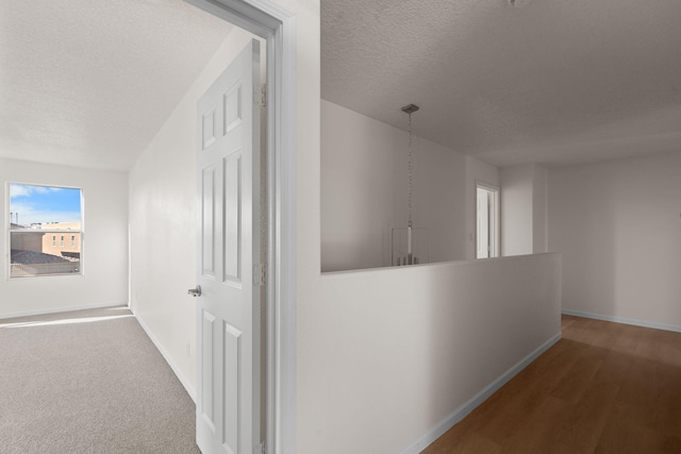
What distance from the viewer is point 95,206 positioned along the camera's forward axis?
5.86 m

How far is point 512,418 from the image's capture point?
2297mm

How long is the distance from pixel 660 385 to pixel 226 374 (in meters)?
3.57

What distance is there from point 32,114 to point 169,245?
1.86 m

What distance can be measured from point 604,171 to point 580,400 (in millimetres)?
3987

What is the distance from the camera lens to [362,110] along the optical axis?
3246 mm

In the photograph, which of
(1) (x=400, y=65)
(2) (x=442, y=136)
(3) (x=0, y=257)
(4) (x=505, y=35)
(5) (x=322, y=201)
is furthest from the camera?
(3) (x=0, y=257)

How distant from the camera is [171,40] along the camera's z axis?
6.81 ft

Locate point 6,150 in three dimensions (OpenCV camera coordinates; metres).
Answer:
(-4.52, -1.04, 4.50)

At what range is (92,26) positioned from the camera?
1.91m

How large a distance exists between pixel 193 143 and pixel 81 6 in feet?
3.24

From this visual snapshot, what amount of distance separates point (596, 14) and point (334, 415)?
7.99 feet

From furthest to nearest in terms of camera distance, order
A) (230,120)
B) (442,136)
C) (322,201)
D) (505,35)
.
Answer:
(442,136) > (322,201) > (505,35) > (230,120)

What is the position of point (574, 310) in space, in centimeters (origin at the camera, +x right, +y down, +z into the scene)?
(380, 137, 542)

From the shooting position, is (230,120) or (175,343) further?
(175,343)

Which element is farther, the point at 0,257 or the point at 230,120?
the point at 0,257

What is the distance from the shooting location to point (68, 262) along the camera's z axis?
5773mm

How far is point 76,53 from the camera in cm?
219

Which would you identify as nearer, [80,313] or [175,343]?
[175,343]

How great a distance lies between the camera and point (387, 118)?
3.46m

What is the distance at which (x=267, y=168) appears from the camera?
139cm

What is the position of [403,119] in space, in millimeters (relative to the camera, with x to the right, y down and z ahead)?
(661, -1123, 3475)

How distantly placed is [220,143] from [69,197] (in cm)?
571
